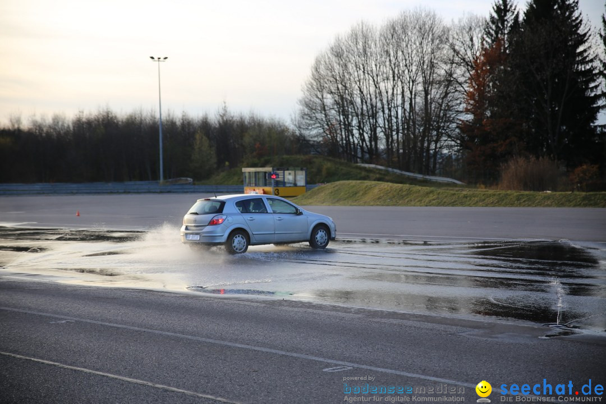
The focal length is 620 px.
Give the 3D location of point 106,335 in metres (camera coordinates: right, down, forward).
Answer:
(-2.44, 1.66, 7.68)

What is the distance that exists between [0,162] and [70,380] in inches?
3263

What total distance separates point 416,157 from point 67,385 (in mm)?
67267

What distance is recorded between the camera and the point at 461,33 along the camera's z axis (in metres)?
67.3

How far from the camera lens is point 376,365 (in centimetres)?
625

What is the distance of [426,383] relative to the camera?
562 cm

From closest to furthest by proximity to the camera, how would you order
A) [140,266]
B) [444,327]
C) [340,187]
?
[444,327]
[140,266]
[340,187]

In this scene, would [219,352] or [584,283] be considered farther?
[584,283]

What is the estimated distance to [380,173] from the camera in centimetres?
6681

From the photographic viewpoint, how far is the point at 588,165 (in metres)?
43.9

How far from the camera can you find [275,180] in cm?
5225

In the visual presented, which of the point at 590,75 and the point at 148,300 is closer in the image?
the point at 148,300

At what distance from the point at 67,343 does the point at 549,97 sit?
46818 mm

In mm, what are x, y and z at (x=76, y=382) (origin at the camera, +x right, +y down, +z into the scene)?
(-2130, 1697, 5824)

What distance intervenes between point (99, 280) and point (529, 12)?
5087 cm

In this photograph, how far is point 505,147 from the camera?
5619cm

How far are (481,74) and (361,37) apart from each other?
59.9 ft

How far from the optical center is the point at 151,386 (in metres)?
5.67

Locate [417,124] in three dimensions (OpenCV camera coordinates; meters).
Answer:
(12.95, -8.75, 70.19)

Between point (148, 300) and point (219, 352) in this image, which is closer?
point (219, 352)

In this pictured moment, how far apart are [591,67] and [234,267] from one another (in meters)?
45.2

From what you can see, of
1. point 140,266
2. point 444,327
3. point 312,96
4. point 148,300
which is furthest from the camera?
point 312,96

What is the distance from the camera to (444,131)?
224ft
